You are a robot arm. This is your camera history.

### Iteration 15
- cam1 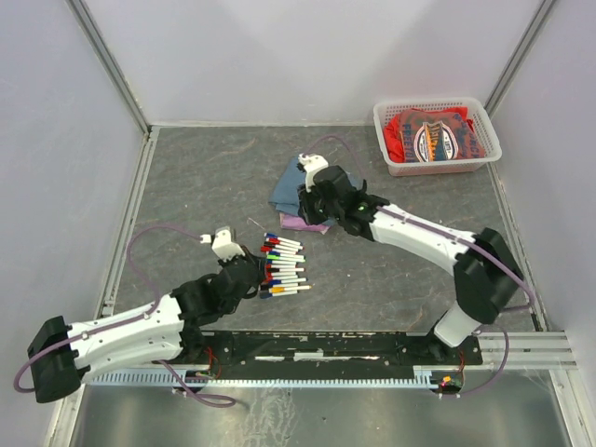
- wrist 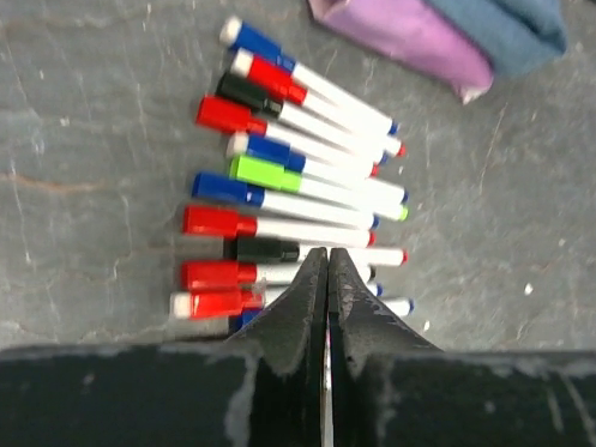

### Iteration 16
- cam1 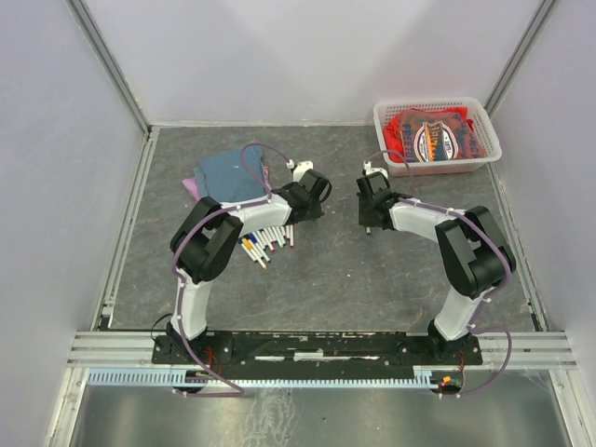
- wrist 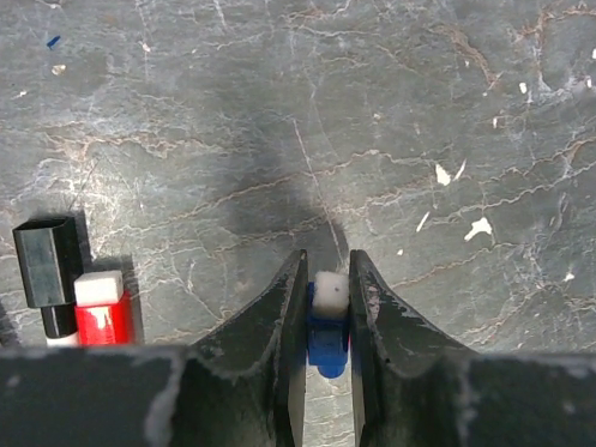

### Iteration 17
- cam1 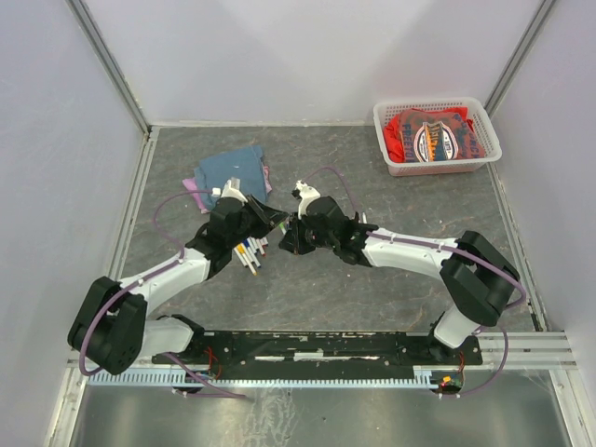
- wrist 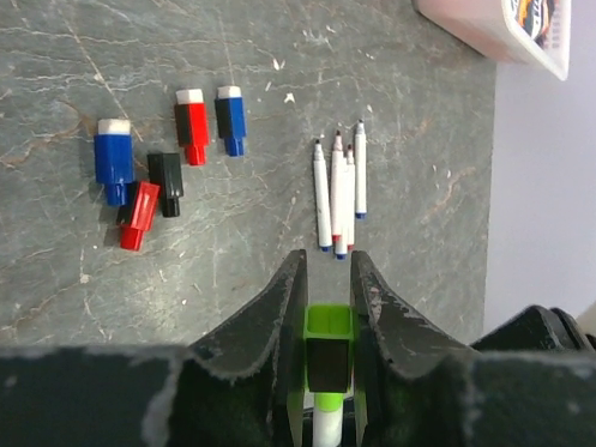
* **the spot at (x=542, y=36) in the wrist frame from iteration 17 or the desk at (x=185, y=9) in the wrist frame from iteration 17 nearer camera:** the desk at (x=185, y=9) in the wrist frame from iteration 17
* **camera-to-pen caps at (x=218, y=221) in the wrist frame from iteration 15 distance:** 0.221 m
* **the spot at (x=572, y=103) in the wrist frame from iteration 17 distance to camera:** 0.672 m
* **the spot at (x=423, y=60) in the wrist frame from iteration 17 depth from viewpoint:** 0.496 m
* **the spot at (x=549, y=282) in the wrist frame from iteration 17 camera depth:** 0.709 m
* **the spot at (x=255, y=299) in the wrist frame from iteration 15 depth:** 0.228 m
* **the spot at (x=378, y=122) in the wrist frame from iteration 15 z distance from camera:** 0.272 m
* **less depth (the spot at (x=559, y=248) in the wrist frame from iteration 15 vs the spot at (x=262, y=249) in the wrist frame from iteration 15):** the spot at (x=262, y=249) in the wrist frame from iteration 15
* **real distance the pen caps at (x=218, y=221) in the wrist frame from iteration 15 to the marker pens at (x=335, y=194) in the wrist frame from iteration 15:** 0.069 m
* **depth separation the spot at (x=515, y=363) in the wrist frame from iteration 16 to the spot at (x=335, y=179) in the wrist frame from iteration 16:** 0.120 m
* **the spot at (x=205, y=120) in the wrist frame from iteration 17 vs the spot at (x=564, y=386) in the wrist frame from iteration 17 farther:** the spot at (x=205, y=120) in the wrist frame from iteration 17
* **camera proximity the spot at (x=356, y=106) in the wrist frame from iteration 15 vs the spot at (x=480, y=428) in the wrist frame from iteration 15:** the spot at (x=480, y=428) in the wrist frame from iteration 15
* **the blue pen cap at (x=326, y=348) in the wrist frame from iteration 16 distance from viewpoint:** 0.138 m
